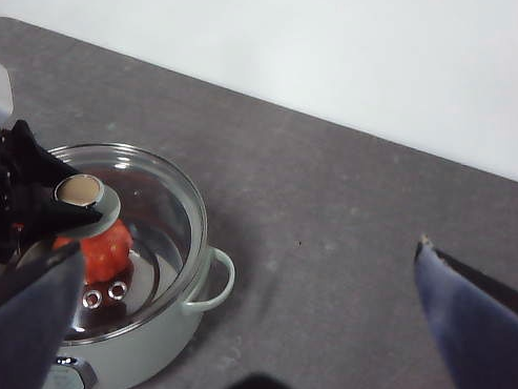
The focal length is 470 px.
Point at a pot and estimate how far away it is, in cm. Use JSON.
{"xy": [127, 332], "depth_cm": 41.3}
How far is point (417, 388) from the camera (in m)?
0.537
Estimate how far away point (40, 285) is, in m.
0.102
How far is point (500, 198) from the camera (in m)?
0.777
